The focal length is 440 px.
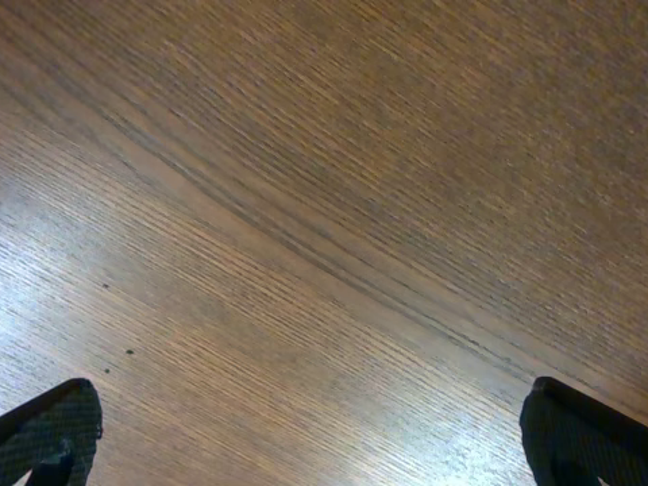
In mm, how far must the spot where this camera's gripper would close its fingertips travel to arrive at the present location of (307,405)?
114

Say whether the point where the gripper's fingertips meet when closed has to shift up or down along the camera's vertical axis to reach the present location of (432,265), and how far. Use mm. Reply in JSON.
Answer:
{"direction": "up", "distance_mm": 25}

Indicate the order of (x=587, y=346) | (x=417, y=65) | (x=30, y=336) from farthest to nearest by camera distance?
(x=30, y=336) > (x=587, y=346) > (x=417, y=65)

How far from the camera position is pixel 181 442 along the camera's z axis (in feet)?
0.70

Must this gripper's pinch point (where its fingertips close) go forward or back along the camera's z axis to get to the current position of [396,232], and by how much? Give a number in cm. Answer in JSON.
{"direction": "forward", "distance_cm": 8.0}

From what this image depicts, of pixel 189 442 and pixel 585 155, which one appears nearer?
pixel 585 155

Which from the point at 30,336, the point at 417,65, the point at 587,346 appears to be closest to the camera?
the point at 417,65

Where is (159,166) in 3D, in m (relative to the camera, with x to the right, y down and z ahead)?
(-0.066, -0.031, 0.175)

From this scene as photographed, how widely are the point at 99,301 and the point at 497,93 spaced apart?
0.608ft

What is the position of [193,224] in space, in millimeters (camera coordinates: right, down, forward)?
(-54, -8, 181)

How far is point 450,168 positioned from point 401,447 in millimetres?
130

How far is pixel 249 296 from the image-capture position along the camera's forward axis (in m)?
0.19

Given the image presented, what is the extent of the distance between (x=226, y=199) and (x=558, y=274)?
0.446 ft

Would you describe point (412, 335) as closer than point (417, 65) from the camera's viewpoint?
No

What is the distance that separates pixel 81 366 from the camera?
205 mm

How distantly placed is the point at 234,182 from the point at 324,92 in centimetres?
5.0

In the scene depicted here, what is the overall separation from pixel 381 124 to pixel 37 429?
0.450 ft

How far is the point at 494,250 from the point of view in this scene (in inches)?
6.84

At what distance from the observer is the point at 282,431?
207 millimetres

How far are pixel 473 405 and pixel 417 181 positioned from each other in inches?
4.09

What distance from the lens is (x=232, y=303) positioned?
0.19 metres

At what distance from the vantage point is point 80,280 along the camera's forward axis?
0.631ft

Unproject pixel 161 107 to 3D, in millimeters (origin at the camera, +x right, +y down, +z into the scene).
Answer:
(-63, -52, 168)

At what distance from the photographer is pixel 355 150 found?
16.7 cm

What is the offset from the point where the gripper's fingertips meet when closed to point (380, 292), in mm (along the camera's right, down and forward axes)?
(25, -14, 88)

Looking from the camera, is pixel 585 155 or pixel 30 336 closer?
pixel 585 155

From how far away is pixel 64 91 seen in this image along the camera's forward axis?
169 mm
